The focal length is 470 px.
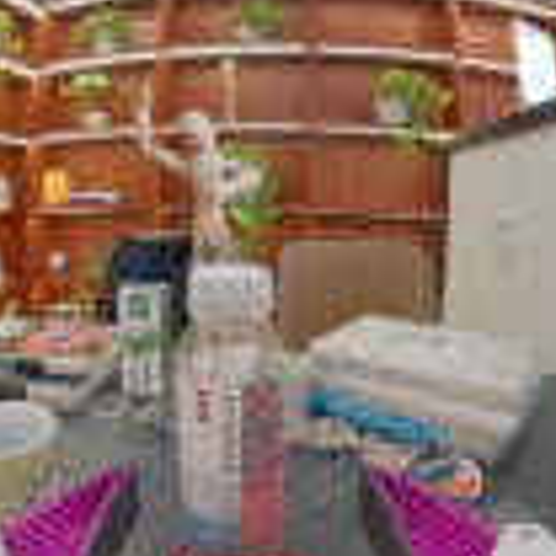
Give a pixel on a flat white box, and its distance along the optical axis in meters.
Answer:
(425, 376), 0.422 meters

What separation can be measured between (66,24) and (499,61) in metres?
2.629

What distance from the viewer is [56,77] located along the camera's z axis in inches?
96.59

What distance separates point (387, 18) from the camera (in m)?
2.306

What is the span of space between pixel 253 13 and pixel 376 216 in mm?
1278

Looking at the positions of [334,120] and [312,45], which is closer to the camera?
[312,45]

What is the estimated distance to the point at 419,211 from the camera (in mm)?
2432

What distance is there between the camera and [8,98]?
2.376 metres

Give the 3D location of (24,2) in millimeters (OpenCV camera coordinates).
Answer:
(-1433, -1618, 2052)

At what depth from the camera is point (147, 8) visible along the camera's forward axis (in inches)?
92.52

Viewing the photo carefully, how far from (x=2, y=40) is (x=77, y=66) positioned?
489 millimetres

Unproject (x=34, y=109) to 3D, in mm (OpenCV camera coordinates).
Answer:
(-1402, -998, 2337)

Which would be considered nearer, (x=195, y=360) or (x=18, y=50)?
(x=195, y=360)

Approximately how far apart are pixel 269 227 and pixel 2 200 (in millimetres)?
1559

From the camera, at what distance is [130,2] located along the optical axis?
2342mm

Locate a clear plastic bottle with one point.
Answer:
(232, 414)

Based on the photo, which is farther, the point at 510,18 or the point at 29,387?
the point at 510,18

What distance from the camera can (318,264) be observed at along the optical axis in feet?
3.646

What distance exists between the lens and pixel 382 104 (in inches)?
89.56
